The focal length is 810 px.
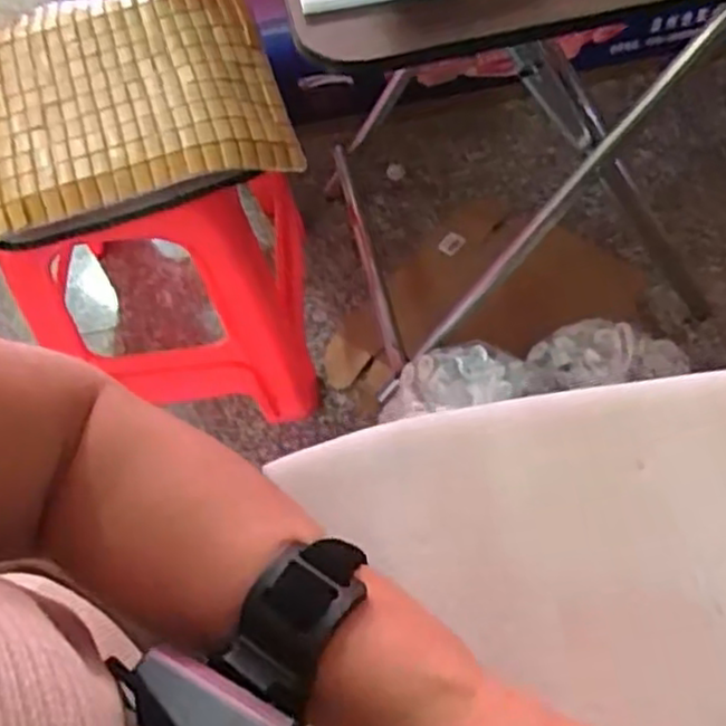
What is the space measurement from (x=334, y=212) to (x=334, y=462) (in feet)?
3.59

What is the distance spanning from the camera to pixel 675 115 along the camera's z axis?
1.50 meters

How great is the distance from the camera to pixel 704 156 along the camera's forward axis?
4.726 feet

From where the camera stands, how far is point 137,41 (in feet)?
3.06

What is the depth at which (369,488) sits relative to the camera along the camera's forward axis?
0.37 metres

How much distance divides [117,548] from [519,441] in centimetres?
17.2

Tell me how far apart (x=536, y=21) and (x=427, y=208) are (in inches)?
33.57

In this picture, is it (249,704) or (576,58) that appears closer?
(249,704)

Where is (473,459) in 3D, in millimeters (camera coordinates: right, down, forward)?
(48, 42, 354)

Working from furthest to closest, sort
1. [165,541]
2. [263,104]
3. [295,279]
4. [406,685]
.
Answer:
[295,279] > [263,104] > [165,541] > [406,685]

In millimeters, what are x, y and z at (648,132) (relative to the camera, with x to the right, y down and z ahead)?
(495, -401, 1387)

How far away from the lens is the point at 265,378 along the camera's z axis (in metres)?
1.11

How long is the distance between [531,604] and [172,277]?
112.6cm

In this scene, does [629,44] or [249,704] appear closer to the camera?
[249,704]

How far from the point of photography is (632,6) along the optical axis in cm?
56.3

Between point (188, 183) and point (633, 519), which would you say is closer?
point (633, 519)

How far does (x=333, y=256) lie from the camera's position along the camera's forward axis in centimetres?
144.5

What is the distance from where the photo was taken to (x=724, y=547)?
34.0 cm

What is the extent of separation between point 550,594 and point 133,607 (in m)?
0.17

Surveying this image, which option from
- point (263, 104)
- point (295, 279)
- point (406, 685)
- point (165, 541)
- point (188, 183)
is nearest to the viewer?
point (406, 685)

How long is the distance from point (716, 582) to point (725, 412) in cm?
7.2

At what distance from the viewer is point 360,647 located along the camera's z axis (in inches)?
11.48

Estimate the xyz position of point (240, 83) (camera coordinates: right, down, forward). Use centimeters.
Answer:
(-13.9, -31.7, 90.3)
